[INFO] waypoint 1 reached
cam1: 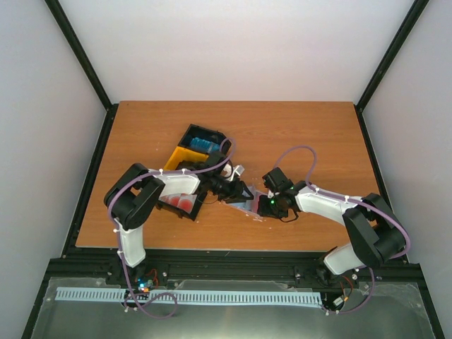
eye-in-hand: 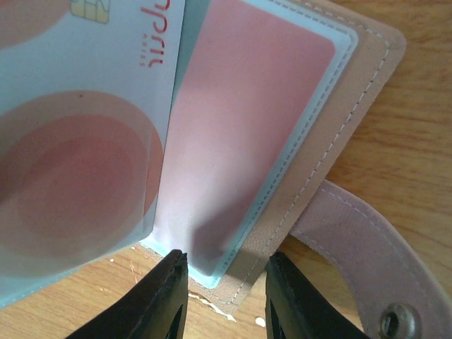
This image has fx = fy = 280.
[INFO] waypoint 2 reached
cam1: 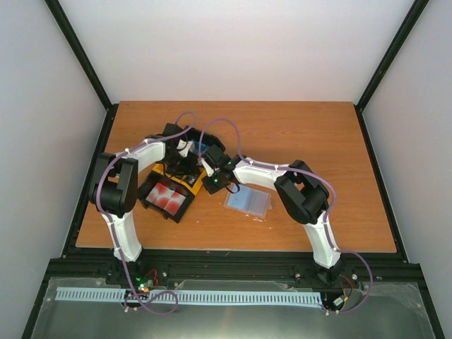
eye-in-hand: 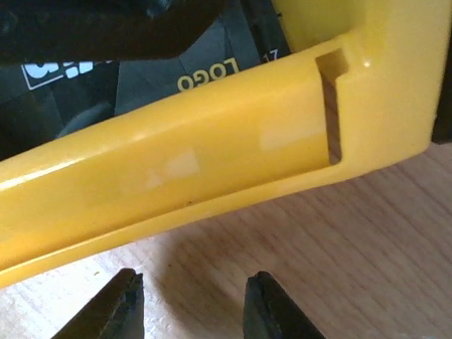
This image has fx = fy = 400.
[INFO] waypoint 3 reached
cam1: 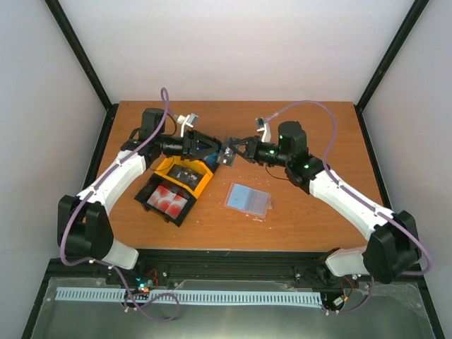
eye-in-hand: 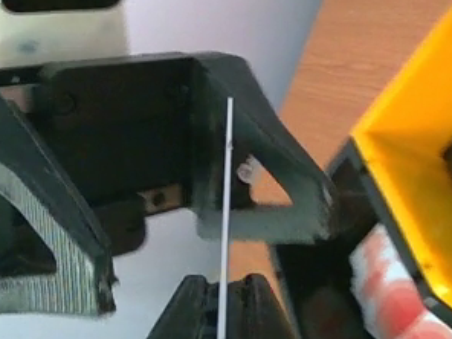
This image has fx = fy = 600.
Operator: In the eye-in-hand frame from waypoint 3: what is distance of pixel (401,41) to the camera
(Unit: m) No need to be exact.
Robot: 0.53 m
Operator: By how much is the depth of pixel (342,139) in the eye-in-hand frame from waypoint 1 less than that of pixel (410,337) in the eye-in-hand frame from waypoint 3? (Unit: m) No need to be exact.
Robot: 0.35 m
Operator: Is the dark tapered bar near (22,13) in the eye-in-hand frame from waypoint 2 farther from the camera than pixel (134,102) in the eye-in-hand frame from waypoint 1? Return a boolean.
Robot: false
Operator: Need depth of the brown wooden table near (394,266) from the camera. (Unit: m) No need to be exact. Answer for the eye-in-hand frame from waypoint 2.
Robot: 0.10 m
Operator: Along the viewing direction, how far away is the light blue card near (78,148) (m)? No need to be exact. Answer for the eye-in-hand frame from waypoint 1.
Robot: 0.06 m
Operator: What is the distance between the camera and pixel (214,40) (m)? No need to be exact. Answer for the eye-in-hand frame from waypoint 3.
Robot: 0.72 m
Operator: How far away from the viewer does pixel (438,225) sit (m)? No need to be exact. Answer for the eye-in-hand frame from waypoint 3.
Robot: 0.37 m
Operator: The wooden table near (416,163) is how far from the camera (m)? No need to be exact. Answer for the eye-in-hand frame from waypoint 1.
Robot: 0.07 m
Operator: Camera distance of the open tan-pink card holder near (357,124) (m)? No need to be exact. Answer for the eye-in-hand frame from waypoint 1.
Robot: 0.07 m
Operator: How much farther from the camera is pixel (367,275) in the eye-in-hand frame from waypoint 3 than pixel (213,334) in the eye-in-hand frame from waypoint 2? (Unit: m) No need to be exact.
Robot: 0.37 m
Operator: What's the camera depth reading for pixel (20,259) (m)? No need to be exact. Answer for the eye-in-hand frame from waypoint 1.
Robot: 0.06 m
